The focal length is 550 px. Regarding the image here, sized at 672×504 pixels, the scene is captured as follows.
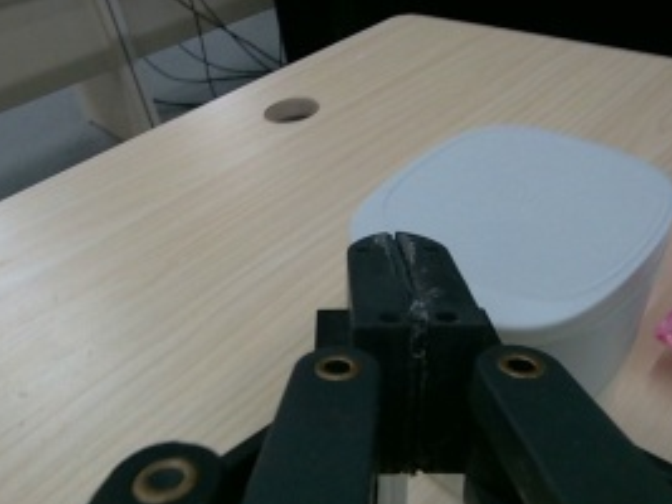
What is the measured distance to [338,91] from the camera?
1.810 feet

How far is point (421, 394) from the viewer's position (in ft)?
0.270

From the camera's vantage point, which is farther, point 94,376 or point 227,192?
point 227,192

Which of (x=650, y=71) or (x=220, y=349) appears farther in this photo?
(x=650, y=71)

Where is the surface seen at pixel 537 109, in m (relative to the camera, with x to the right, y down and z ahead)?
(0.160, -0.113, 0.427)

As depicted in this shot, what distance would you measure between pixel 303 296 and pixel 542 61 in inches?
13.15

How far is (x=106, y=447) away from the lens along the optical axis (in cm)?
27.6

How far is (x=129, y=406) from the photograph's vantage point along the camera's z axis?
293 millimetres

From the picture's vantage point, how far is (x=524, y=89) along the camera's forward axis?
45.7 cm

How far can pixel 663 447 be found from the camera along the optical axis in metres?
0.207

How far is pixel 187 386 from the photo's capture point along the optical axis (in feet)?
0.965

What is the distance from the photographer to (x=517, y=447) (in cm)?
6.1

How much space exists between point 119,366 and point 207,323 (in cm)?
5.4

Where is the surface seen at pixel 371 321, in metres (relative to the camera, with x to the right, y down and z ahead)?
(0.005, 0.010, 0.082)

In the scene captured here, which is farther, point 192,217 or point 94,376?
point 192,217

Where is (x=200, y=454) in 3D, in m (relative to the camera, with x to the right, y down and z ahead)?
(-0.015, 0.023, 0.062)

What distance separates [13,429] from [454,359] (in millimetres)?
303

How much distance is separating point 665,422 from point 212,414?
20.2 cm

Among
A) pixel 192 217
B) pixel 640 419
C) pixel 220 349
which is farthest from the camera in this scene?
pixel 192 217

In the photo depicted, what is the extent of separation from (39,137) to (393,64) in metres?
1.220

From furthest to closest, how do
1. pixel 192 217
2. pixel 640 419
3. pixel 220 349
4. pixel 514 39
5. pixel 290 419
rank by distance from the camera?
pixel 514 39 → pixel 192 217 → pixel 220 349 → pixel 640 419 → pixel 290 419

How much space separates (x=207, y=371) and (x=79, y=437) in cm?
7.1

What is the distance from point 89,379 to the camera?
0.316 meters
